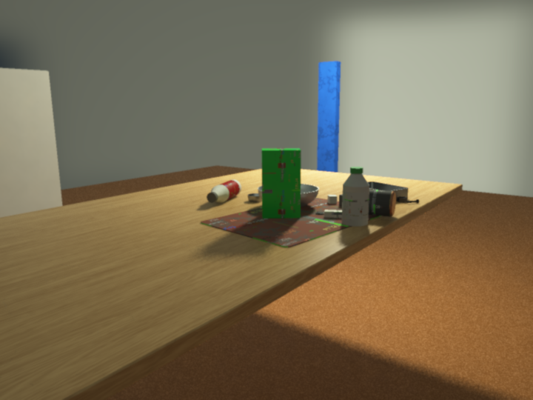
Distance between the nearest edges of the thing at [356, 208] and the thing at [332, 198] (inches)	7.4
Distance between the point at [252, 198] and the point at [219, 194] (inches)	4.0
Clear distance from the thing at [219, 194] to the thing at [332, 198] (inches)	11.2
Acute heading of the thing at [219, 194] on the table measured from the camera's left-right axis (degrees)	72
